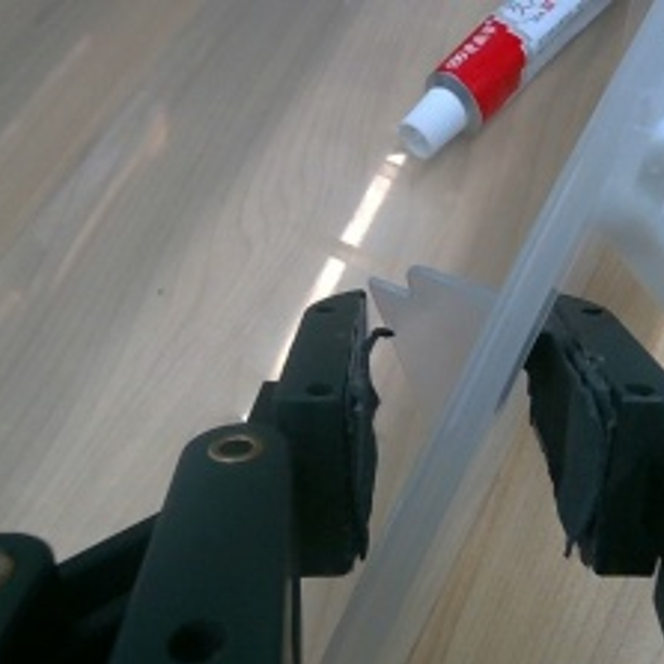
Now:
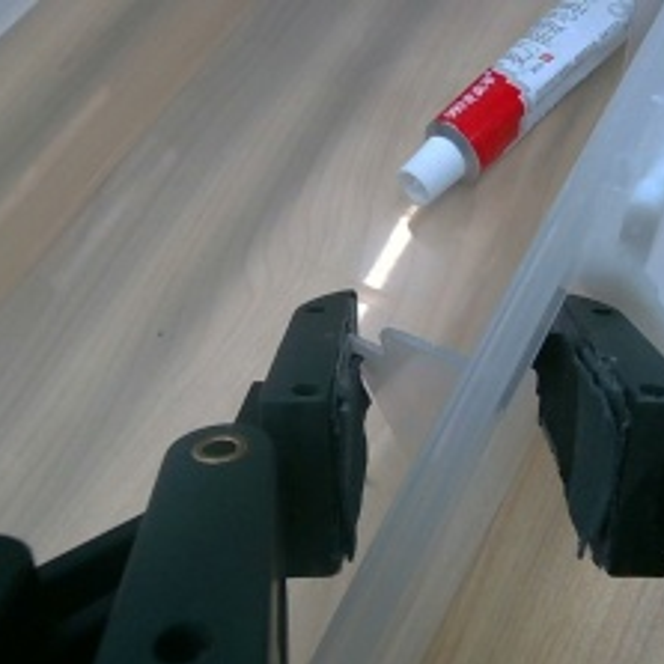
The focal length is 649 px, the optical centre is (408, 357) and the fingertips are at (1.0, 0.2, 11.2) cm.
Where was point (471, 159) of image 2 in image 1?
[473, 111]
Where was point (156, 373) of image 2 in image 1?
[156, 330]
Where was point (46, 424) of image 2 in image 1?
[48, 385]
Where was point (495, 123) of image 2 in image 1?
[496, 74]
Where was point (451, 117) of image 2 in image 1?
[452, 68]
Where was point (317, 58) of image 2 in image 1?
[304, 8]
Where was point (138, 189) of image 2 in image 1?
[127, 144]
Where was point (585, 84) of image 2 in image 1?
[584, 34]
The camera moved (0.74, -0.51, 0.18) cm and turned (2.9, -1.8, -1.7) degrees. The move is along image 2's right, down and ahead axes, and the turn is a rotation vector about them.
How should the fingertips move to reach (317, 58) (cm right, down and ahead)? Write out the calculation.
In image 1: (304, 8)
Lens distortion: small
Corrected for the turn = (304, 8) rotated by (-2.9, 1.8, 1.7) degrees = (337, 48)
Disparity in x = 337 - 317 = 20 px
Pixels from centre = 337 - 408 = -71 px
Depth = (focal length · move right - pixels from centre · move ahead) / disparity = (649 · 0.74 - (-71) · 0.18) / 20 = (480.26 - (-12.78)) / 20 = 493.04 / 20 = 24.7 cm
Right of the camera ≈ -3.5 cm
Down from the camera ≈ -11.5 cm
Offset = (right, down, depth) - fingertips = (-3.5, -11.5, 24.7) - (1.0, 0.2, 11.2) = (-4.5, -11.7, 13.5) cm
Between the fingers? no
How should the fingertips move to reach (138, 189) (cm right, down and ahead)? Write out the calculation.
In image 1: (127, 144)
Lens distortion: small
Corrected for the turn = (127, 144) rotated by (-2.9, 1.8, 1.7) degrees = (161, 175)
Disparity in x = 161 - 138 = 23 px
Pixels from centre = 161 - 408 = -247 px
Depth = (focal length · move right - pixels from centre · move ahead) / disparity = (649 · 0.74 - (-247) · 0.18) / 23 = (480.26 - (-44.46)) / 23 = 524.72 / 23 = 22.8 cm
Right of the camera ≈ -9.6 cm
Down from the camera ≈ -6.0 cm
Offset = (right, down, depth) - fingertips = (-9.6, -6.0, 22.8) - (1.0, 0.2, 11.2) = (-10.6, -6.2, 11.6) cm
Between the fingers? no
